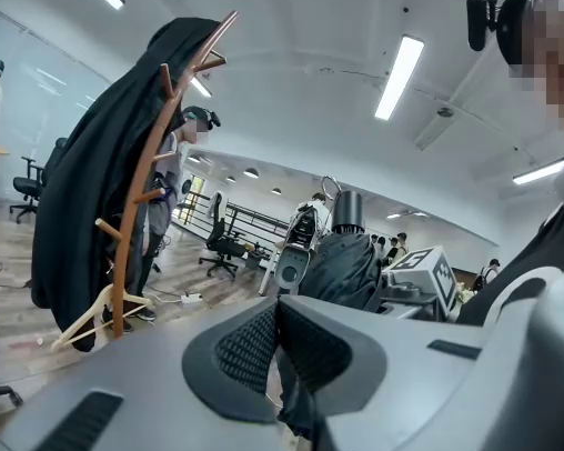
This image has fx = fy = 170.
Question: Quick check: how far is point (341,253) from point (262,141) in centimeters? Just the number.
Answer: 369.6

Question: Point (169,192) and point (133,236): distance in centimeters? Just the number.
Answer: 52.8

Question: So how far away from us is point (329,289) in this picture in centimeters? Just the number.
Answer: 14.4

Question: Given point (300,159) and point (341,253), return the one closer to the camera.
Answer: point (341,253)

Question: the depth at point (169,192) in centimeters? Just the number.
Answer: 81.2

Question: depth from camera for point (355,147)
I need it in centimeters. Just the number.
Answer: 292.4

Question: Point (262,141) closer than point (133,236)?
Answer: no

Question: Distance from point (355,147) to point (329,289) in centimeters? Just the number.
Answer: 348.6

